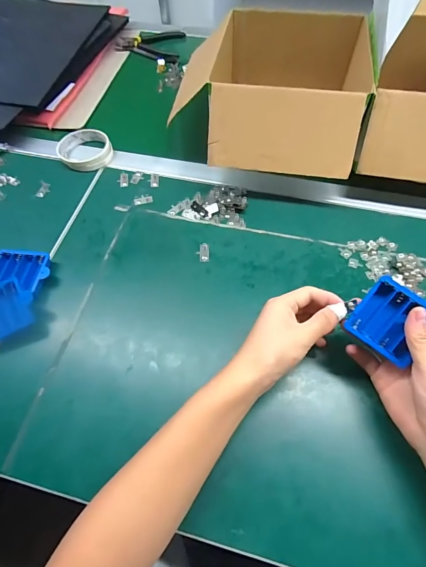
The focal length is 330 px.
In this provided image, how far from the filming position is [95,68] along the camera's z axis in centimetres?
69.2

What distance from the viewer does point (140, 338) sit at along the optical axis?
0.409 m

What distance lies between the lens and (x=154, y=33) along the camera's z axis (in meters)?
0.745

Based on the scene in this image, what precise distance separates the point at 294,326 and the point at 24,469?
1.025ft

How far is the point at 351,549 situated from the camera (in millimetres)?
301

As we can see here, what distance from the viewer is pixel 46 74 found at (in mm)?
651

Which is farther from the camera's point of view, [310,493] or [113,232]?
[113,232]

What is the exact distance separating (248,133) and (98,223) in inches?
9.99

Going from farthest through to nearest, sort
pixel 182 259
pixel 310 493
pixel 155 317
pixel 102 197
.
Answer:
pixel 102 197, pixel 182 259, pixel 155 317, pixel 310 493

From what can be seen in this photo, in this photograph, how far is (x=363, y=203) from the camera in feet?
1.679

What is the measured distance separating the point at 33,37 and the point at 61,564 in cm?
90.0

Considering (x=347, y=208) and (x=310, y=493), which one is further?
(x=347, y=208)

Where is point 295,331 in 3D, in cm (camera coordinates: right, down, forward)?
(8.0, 4.6, 32.1)

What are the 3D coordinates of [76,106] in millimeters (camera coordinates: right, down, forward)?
(-261, -340, 636)

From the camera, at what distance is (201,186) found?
53.0cm

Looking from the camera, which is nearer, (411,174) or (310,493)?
(310,493)

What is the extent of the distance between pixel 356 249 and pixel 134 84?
553mm

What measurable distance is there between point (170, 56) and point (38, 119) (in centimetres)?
31.5

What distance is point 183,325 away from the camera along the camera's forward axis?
0.416m

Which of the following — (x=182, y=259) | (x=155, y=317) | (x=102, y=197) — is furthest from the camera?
(x=102, y=197)

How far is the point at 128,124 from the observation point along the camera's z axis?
0.640 metres

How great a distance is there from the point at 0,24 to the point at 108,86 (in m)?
0.293

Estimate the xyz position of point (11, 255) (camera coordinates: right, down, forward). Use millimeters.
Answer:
(-273, -38, 451)
